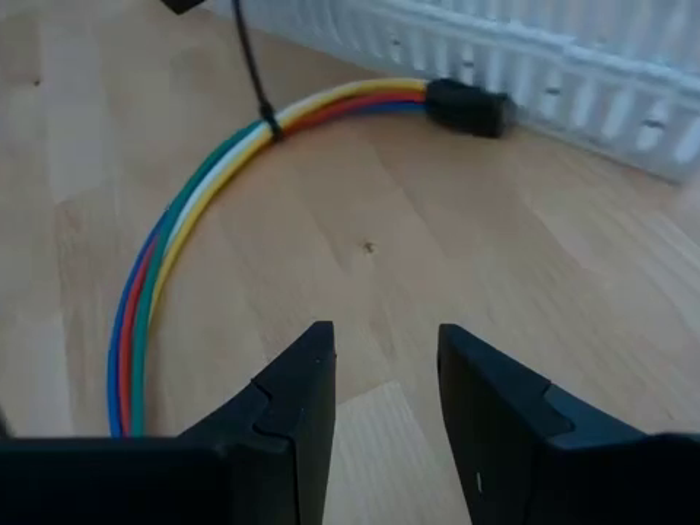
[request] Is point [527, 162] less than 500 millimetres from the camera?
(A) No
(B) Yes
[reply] B
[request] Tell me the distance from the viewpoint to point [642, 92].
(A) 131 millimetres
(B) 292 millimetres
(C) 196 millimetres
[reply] C
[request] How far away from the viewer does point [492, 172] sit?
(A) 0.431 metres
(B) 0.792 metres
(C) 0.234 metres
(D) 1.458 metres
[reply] C
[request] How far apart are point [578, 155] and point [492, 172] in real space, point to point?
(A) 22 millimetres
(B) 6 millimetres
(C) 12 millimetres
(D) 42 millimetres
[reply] D
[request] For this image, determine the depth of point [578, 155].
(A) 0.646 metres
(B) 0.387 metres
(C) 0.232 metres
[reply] C
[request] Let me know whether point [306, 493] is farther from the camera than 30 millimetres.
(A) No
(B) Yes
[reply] B
